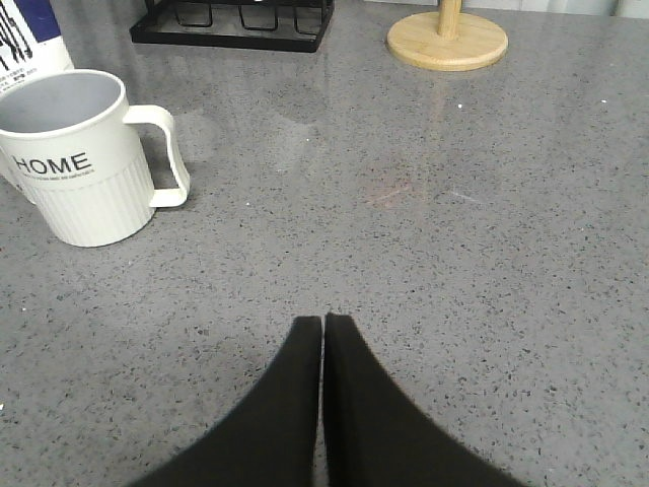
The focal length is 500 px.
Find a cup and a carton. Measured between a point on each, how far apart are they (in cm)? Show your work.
Cup: at (84, 156), depth ≈ 30.5 cm
Carton: at (30, 42), depth ≈ 34.0 cm
Difference across the image ≈ 9.8 cm
Depth difference = 34.0 − 30.5 = 3.5 cm
Straight-line distance = √(difference across the image² + depth difference²) = √(9.8² + 3.5²) = 10.4 cm
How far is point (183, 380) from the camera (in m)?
0.28
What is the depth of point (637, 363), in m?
0.28
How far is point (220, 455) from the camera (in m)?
0.06
